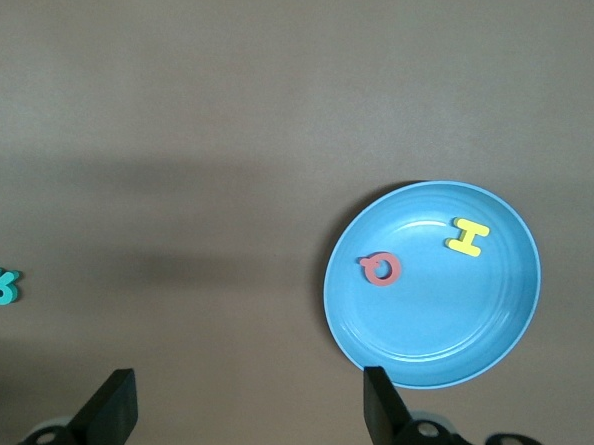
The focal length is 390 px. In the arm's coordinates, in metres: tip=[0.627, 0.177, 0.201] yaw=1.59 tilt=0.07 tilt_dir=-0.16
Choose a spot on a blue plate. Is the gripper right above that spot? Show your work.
Blue plate: pixel (441, 324)
Spot straight below the gripper: (265, 255)
Offset right in the image ≈ 0.169 m
Offset up in the image ≈ -0.071 m
Image right, in the arm's axes = (cos(yaw), sin(yaw)) = (cos(1.59), sin(1.59)) = (-0.019, 1.000)
Image up, in the arm's axes = (-sin(yaw), cos(yaw)) = (-1.000, -0.019)
Move = offset right × image right + offset up × image up = 0.169 × (-0.019, 1.000) + (-0.071) × (-1.000, -0.019) = (0.068, 0.170) m
New position = tip + move = (0.627, 0.177) + (0.068, 0.170) = (0.695, 0.347) m
Length of the move = √(0.068² + 0.170²) = 0.183 m
Lined up (within 0.02 m)? 0.183 ≥ 0.02, so no
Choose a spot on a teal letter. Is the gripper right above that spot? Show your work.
Teal letter: pixel (1, 292)
Spot straight below the gripper: (265, 255)
Offset right in the image ≈ -0.255 m
Offset up in the image ≈ -0.033 m
Image right, in the arm's axes = (cos(yaw), sin(yaw)) = (cos(1.59), sin(1.59)) = (-0.019, 1.000)
Image up, in the arm's axes = (-sin(yaw), cos(yaw)) = (-1.000, -0.019)
Move = offset right × image right + offset up × image up = -0.255 × (-0.019, 1.000) + (-0.033) × (-1.000, -0.019) = (0.038, -0.254) m
New position = tip + move = (0.627, 0.177) + (0.038, -0.254) = (0.665, -0.077) m
Length of the move = √(0.038² + (-0.254)²) = 0.257 m
Lined up (within 0.02 m)? 0.257 ≥ 0.02, so no
